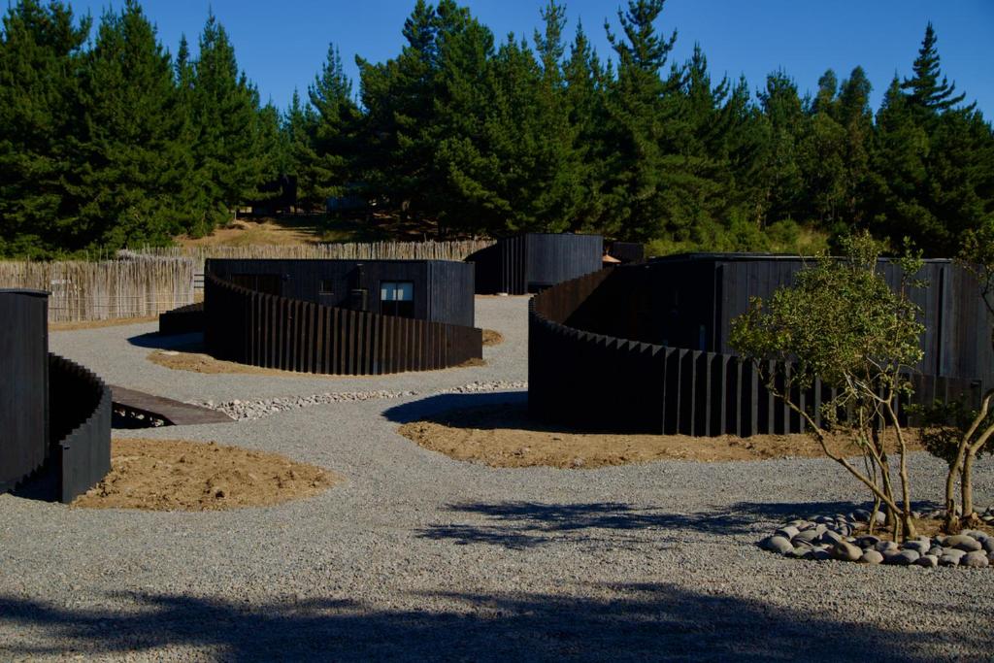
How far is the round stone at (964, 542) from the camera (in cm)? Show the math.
Edges: (943, 539), (981, 549)
True size ≈ 29.5 cm
Size in the image = √((981 − 943)² + (549 − 539)²) = 39 px
Focal length ≈ 1080 px
Distance from the camera = focal length × true size / size in the image = 1080 × 29.5 / 39 = 816.9 cm
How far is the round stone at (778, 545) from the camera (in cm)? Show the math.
Edges: (761, 541), (794, 550)
True size ≈ 26.7 cm
Size in the image = √((794 − 761)² + (550 − 541)²) = 34 px
Distance from the camera = focal length × true size / size in the image = 1080 × 26.7 / 34 = 848.1 cm
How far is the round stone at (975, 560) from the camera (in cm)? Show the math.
Edges: (960, 560), (989, 558)
True size ≈ 20.3 cm
Size in the image = √((989 − 960)² + (560 − 558)²) = 29 px
Distance from the camera = focal length × true size / size in the image = 1080 × 20.3 / 29 = 756.0 cm
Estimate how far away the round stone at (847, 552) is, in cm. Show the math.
Edges: (832, 547), (862, 556)
True size ≈ 23.3 cm
Size in the image = √((862 − 832)² + (556 − 547)²) = 31 px
Distance from the camera = focal length × true size / size in the image = 1080 × 23.3 / 31 = 811.7 cm
